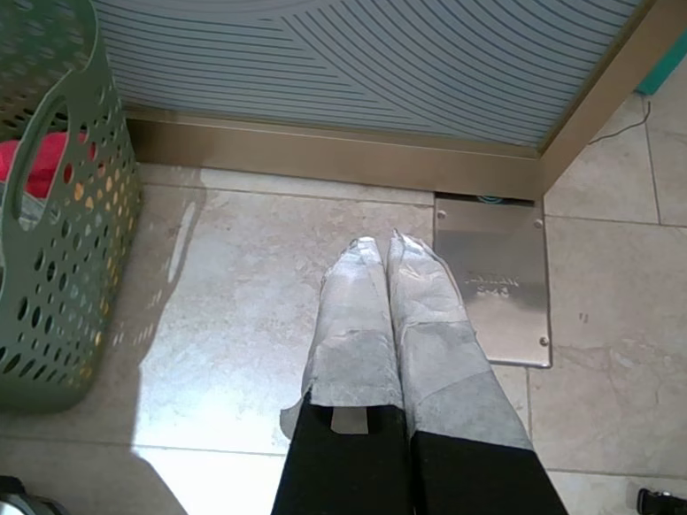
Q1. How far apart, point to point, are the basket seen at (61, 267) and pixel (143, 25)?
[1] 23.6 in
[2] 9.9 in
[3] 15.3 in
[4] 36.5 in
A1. [2]

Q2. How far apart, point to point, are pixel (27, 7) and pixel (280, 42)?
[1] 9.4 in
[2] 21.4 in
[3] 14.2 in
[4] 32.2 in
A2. [1]

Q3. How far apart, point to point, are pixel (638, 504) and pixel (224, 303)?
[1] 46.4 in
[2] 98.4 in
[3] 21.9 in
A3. [3]

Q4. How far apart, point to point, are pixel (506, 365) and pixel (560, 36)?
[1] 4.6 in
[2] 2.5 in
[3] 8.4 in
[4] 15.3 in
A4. [4]

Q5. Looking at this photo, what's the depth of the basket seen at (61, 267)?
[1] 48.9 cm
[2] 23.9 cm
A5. [1]

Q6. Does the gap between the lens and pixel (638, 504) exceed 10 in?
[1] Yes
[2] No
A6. [1]

